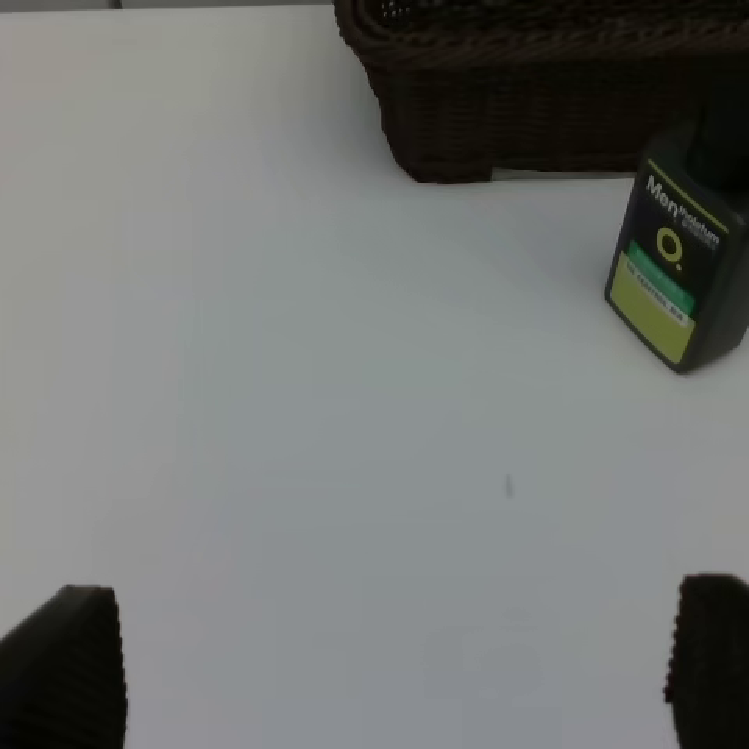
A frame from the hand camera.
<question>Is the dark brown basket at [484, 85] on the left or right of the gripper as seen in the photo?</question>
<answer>Right</answer>
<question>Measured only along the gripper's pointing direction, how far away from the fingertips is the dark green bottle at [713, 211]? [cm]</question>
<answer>25.8 cm</answer>
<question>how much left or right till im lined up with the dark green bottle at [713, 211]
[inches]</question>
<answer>Right 5.1 in</answer>
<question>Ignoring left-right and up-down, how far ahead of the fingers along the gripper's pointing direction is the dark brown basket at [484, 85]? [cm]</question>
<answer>37.4 cm</answer>
